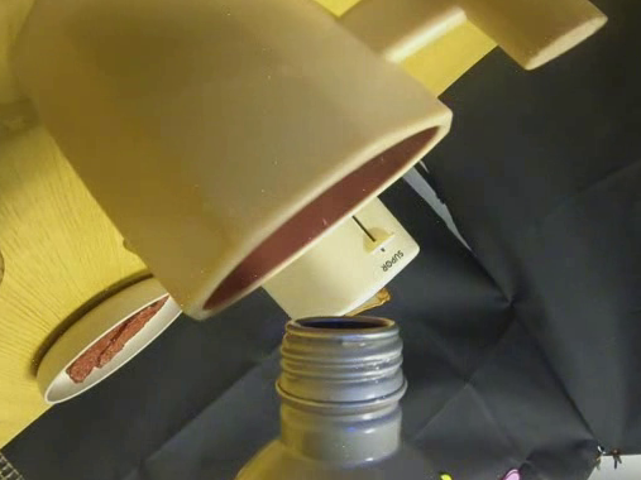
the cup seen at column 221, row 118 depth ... 58 millimetres
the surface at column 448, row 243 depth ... 1067 millimetres
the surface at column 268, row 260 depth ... 113 millimetres
